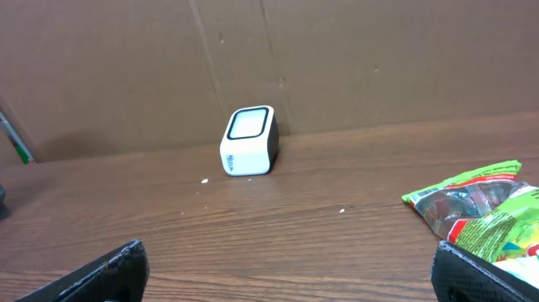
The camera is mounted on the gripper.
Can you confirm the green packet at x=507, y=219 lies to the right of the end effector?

yes

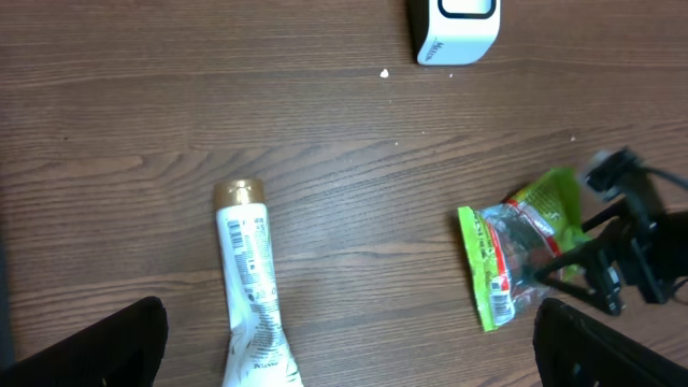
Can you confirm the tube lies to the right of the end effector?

no

